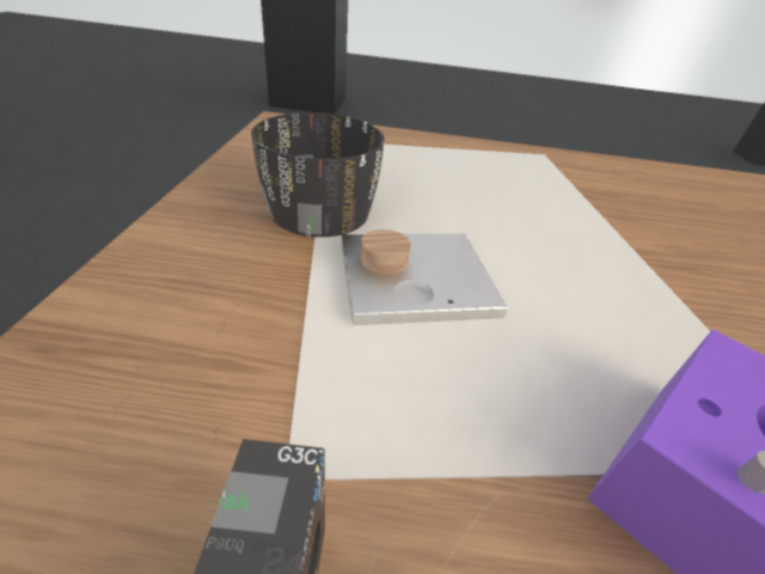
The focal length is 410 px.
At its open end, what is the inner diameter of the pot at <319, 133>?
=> 10.7 cm
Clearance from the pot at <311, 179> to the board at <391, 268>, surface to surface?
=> 1.1 cm
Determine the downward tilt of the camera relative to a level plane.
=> 39°
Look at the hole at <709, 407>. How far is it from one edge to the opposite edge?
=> 1.0 cm
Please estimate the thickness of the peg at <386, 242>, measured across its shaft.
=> 3.7 cm
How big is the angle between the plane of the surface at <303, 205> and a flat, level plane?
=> 82°
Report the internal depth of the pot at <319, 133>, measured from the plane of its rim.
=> 6.6 cm
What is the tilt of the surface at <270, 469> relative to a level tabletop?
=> 0°
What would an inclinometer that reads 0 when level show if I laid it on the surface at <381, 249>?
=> 2°
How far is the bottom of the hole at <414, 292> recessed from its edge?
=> 0.5 cm
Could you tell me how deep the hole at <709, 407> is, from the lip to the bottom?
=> 0.4 cm
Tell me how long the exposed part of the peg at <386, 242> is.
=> 1.6 cm
